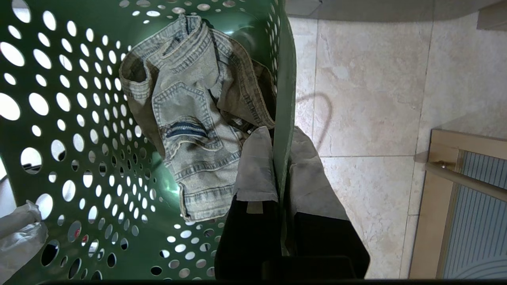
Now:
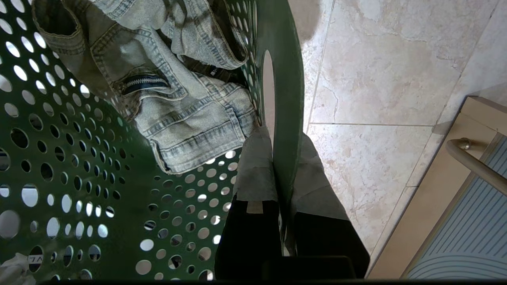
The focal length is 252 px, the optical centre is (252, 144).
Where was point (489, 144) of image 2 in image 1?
[457, 161]
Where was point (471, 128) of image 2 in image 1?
[442, 151]
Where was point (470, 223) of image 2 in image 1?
[467, 233]
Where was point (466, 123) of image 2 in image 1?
[438, 150]
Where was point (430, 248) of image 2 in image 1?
[445, 273]
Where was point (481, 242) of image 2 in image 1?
[481, 249]
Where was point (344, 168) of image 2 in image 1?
[347, 197]
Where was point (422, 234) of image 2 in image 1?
[435, 261]
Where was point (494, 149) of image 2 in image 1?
[462, 163]
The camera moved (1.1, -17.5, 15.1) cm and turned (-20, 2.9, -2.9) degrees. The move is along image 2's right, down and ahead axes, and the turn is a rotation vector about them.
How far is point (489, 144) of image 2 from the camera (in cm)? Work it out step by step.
In image 1: (457, 161)
Lens distortion: too large to triangulate
Depth by eye ≈ 56.5 cm
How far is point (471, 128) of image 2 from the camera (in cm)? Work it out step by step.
In image 1: (442, 151)
Lens distortion: too large to triangulate
Depth by eye ≈ 60.4 cm
